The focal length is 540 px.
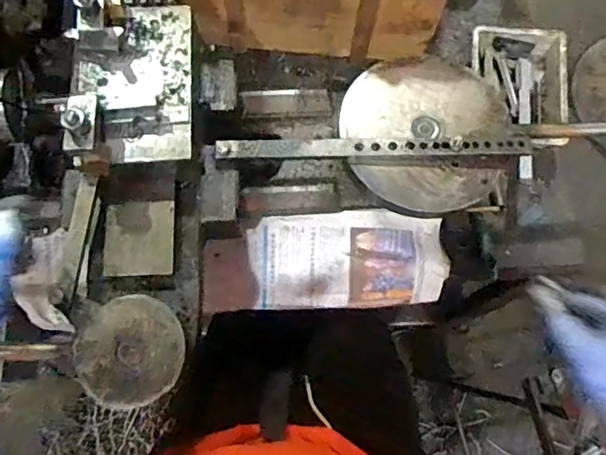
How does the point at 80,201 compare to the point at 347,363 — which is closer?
the point at 80,201

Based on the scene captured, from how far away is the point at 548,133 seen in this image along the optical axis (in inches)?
23.96

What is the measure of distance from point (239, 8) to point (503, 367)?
1.041 metres

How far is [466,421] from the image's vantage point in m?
1.298

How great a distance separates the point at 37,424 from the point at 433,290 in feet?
3.520

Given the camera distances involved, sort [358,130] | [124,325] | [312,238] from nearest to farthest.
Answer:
1. [124,325]
2. [358,130]
3. [312,238]

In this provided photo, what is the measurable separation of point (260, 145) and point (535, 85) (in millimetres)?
428

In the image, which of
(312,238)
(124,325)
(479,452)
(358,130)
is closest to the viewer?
(124,325)

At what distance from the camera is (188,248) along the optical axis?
21.70 inches

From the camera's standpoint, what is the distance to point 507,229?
2.346 feet

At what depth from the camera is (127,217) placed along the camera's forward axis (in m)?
0.540

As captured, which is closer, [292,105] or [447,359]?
[292,105]

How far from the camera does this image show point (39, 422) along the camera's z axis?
1285mm

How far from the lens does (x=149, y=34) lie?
1.836ft

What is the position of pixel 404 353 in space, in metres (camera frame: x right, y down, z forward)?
(0.255, 0.316, 1.354)

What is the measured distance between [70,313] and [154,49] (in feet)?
0.910

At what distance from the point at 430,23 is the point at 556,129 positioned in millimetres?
216

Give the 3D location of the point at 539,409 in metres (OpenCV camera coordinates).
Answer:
(0.325, 0.250, 0.738)

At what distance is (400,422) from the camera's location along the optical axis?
26.32 inches

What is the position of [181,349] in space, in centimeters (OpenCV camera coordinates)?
(-11.0, 11.1, 48.8)

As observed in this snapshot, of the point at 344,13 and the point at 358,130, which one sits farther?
the point at 344,13

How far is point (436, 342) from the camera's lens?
1.362 m

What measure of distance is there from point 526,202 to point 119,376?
21.72 inches
